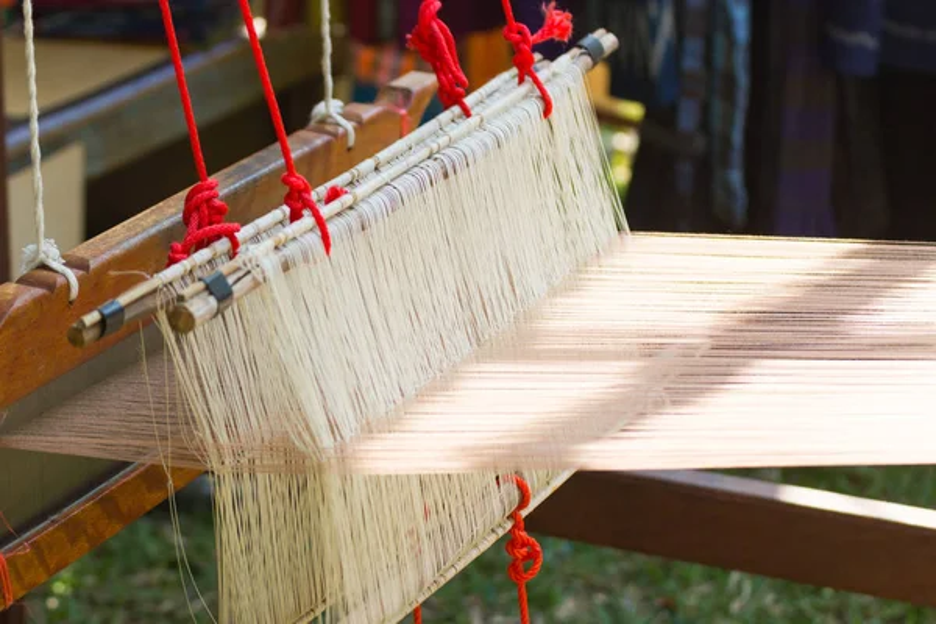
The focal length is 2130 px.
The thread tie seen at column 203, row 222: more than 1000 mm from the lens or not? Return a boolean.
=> True
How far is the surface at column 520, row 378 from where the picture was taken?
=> About 176.9 cm
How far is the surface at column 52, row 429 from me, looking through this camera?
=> About 175.6 cm
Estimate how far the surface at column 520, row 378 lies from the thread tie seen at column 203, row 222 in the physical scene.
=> About 29.1 cm
